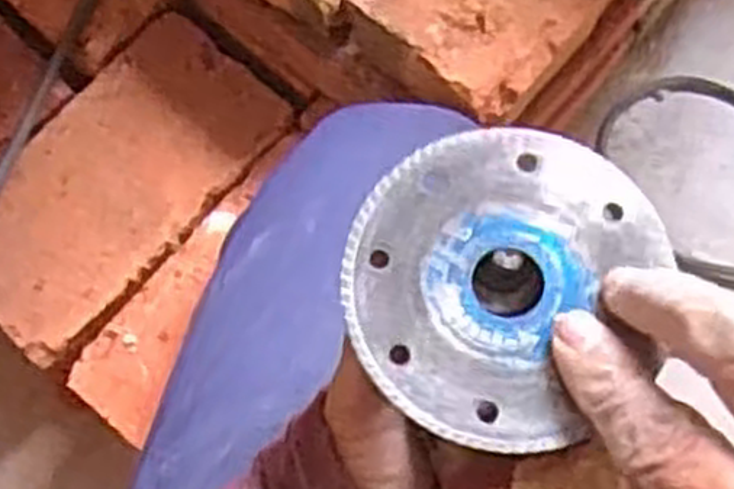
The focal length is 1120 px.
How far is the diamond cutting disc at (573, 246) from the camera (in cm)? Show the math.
Edge pixels: (342, 267), (676, 267)
Real span ≈ 9.3 cm
Span in pixels = 676 - 342 = 334 px
Depth = focal length * real span / span in pixels = 1120 * 9.3 / 334 = 31.2 cm
